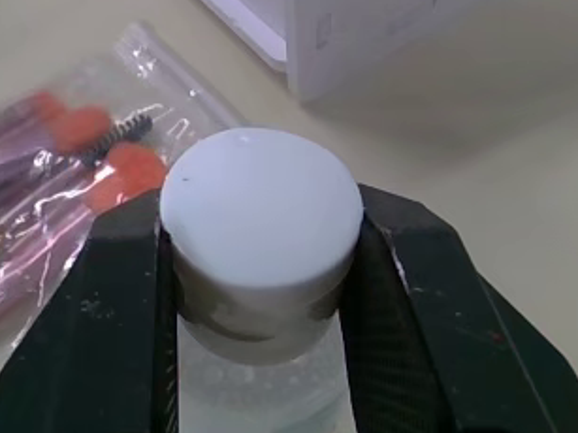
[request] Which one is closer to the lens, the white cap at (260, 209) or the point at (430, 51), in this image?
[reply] The white cap at (260, 209)
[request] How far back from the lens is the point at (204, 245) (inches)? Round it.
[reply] About 3 in
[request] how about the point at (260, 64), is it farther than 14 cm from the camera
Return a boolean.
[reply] True
